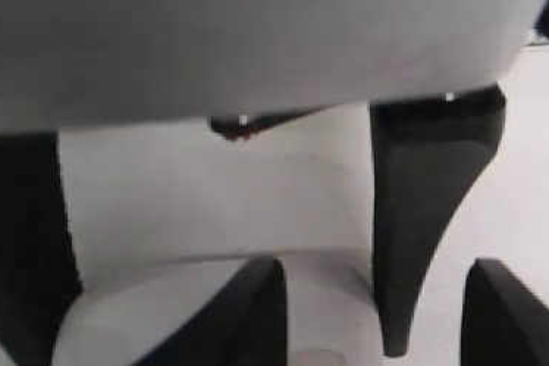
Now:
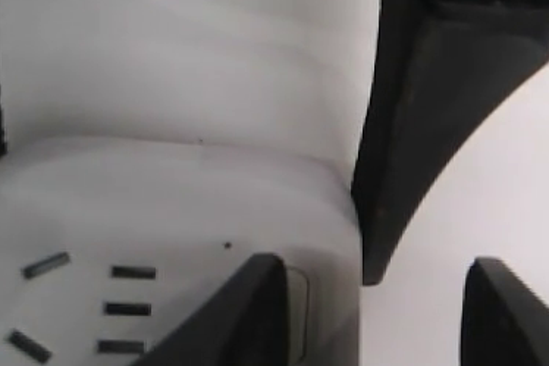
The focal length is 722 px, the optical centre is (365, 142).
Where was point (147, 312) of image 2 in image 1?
out of view
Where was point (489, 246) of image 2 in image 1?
hidden
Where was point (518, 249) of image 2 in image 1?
hidden
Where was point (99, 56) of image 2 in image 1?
[151, 191]
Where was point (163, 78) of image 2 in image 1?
[205, 200]
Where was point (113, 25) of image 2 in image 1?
[160, 163]
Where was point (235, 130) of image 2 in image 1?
[270, 234]
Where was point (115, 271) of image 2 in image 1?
out of view
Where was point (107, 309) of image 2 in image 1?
out of view
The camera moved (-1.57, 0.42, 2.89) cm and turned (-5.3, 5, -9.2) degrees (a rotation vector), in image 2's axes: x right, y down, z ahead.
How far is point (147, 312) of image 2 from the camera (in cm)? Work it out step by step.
Same point in image 1: out of view, so can't triangulate
Depth by eye ≈ 12.3 cm
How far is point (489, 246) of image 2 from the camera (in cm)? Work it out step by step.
Same point in image 1: hidden, so can't triangulate
Depth by eye ≈ 17.7 cm
